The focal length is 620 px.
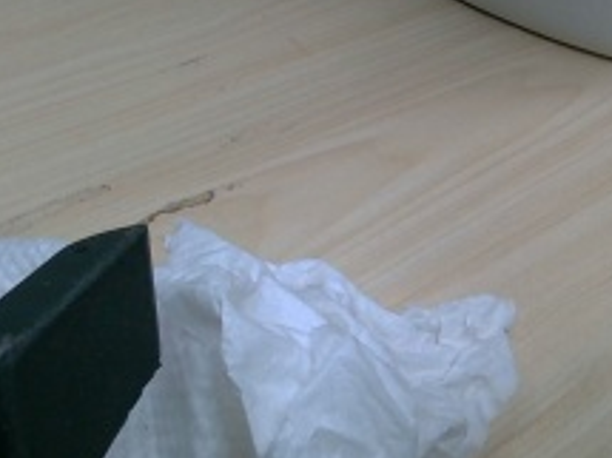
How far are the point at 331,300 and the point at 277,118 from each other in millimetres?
116

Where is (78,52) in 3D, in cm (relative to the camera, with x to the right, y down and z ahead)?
(-10.1, -7.9, 28.4)

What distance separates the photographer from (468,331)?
0.160 m

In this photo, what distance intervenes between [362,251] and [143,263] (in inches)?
4.23

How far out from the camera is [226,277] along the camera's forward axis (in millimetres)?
120

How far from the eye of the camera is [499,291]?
0.178m

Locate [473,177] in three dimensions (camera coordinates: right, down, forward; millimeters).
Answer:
(58, -18, 209)

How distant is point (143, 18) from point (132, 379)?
0.249 meters

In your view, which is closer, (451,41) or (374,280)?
(374,280)

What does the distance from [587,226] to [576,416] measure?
6.6cm

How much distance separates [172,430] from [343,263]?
0.091 meters

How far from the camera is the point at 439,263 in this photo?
187 mm

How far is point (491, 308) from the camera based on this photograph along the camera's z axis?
0.167m

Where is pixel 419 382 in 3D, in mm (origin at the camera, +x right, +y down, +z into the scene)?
(26, 35, 141)

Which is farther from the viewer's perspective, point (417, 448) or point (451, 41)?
point (451, 41)

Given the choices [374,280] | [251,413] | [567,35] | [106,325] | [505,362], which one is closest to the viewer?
[106,325]

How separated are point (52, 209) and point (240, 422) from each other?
137 mm

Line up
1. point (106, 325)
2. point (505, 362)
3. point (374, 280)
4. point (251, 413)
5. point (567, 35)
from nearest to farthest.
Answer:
point (106, 325) → point (251, 413) → point (505, 362) → point (374, 280) → point (567, 35)

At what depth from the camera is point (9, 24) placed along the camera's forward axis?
30.8 cm

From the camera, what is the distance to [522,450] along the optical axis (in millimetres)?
146

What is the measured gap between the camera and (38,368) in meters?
0.069

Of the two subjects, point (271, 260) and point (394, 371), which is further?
point (271, 260)

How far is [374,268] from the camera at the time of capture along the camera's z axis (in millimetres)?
187
